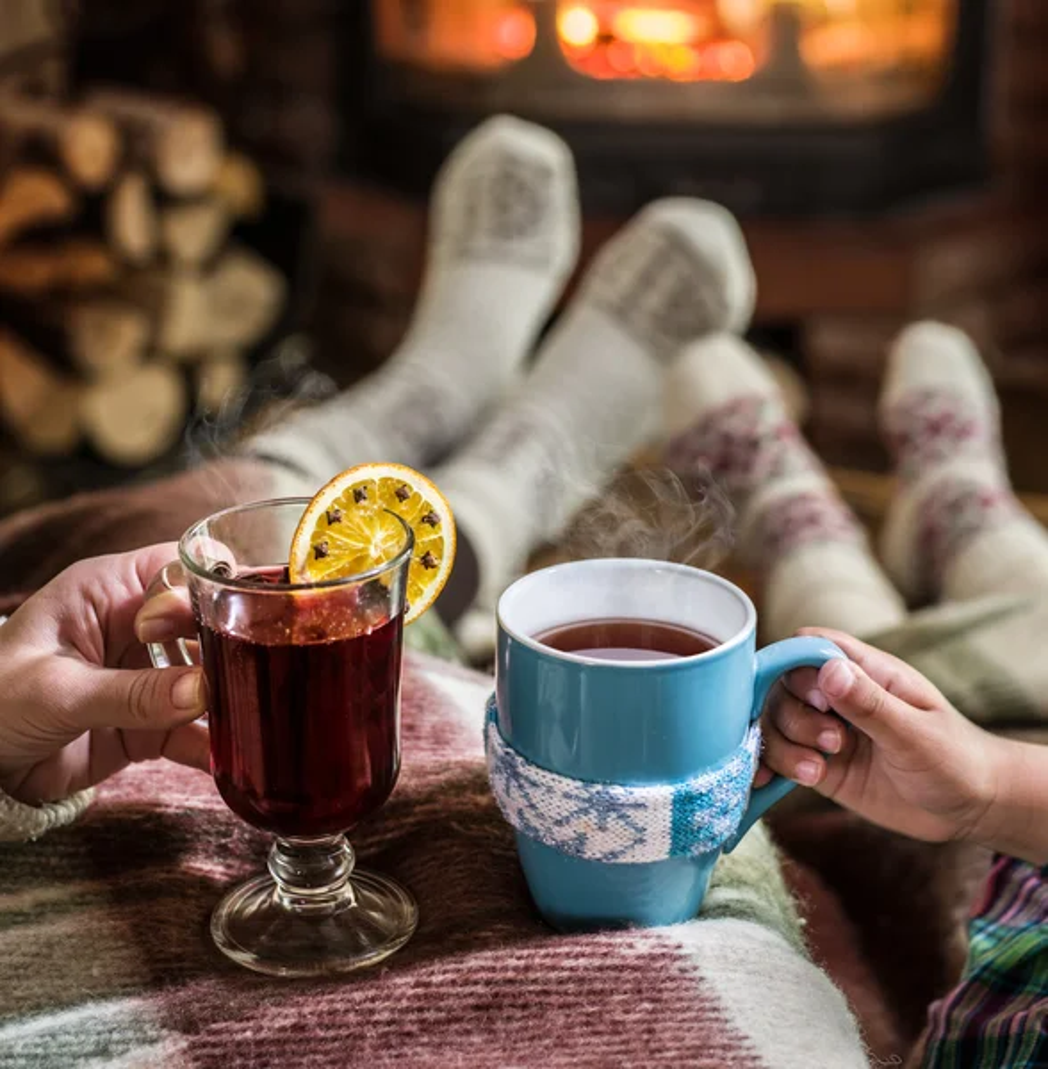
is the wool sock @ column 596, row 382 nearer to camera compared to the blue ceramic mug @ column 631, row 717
nope

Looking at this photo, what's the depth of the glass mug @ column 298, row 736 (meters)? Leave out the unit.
0.678

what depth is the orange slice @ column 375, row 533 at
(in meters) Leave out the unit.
0.690

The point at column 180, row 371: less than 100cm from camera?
nope

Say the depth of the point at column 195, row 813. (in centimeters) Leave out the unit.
79.0

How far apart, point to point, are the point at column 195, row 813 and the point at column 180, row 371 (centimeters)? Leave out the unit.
124.3

